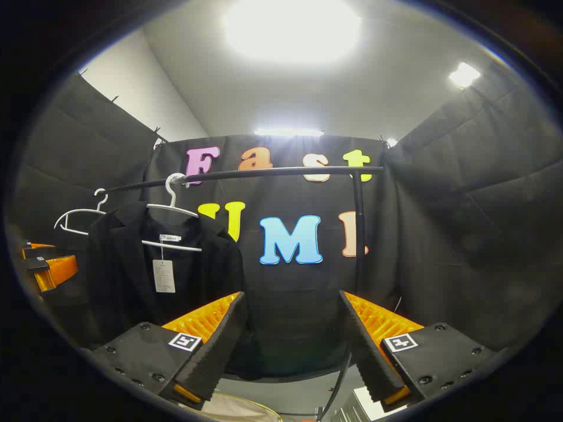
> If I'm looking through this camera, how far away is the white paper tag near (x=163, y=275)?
About 14.1 inches.
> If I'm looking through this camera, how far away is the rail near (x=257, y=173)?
About 14.8 inches.
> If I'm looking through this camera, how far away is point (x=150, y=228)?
About 14.5 inches.
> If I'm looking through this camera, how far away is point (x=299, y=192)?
About 42.6 inches.
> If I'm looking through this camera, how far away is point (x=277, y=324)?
About 33.7 inches.
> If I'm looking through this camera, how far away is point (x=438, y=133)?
About 22.5 inches.
